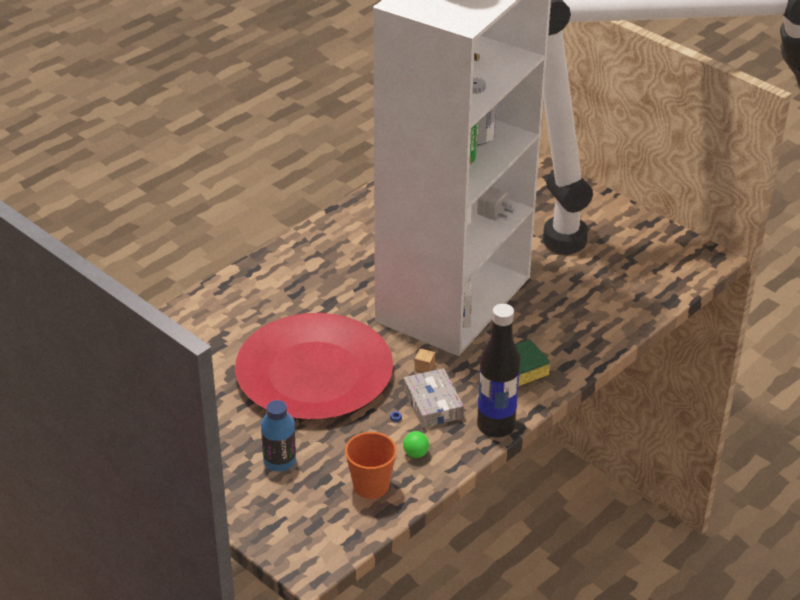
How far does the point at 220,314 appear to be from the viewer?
265.8 cm

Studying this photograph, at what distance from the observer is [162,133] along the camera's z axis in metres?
4.34

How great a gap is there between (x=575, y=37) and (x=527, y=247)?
1.355 ft

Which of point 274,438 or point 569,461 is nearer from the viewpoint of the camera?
point 274,438

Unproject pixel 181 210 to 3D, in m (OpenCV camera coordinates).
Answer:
(-0.563, -0.231, 4.073)

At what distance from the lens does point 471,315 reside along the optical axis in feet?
8.69

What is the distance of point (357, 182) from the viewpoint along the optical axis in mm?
4173

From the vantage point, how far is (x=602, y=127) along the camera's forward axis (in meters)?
2.88

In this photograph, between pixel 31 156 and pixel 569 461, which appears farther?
pixel 31 156

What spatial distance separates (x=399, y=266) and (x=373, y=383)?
0.634 ft

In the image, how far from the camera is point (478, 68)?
7.937 ft

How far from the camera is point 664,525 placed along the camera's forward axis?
3.25 meters

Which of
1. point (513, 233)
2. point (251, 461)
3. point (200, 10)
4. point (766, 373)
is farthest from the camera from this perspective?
point (200, 10)

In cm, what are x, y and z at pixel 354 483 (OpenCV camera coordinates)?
(-6.7, 27.0, 232.8)

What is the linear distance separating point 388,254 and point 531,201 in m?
0.27

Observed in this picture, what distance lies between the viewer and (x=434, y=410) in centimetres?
244.2

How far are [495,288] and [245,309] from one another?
42.7cm
